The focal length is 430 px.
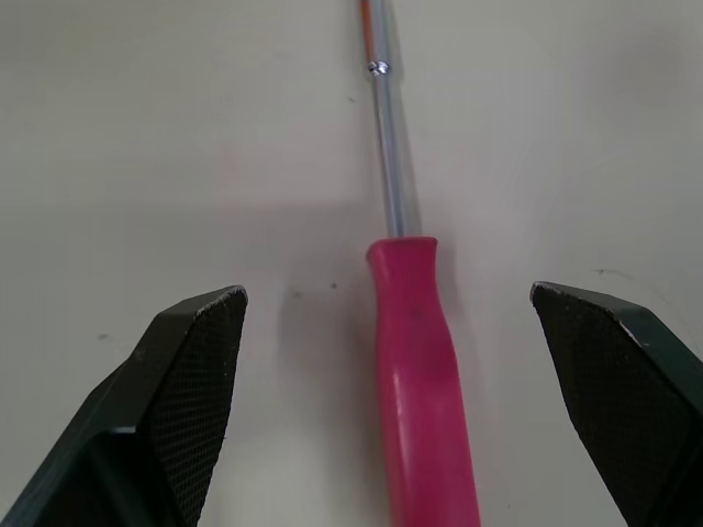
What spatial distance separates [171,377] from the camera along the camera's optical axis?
0.061 m

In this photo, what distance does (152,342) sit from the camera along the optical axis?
0.066 meters

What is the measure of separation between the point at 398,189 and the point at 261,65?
6.0 centimetres

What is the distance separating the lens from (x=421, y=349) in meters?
0.108

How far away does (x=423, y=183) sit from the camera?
134 millimetres

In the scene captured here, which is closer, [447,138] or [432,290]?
[432,290]

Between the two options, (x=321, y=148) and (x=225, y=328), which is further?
(x=321, y=148)

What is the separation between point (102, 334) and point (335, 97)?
0.321ft

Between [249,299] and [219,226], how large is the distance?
0.023 m

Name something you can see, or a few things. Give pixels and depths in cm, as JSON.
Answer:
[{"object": "pink-handled screwdriver", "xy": [422, 361], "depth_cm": 10.7}]

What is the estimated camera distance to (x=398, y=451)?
0.338 feet

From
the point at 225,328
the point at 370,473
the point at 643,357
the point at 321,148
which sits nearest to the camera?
the point at 643,357

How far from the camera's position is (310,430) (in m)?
0.115

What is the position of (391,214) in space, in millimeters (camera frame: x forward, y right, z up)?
(131, 12, 16)

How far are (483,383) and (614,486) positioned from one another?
48mm

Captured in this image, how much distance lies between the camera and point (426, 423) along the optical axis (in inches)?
4.07

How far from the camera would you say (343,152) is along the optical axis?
13.4cm

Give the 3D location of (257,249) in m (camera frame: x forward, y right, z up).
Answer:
(0.125, -0.027, 0.005)
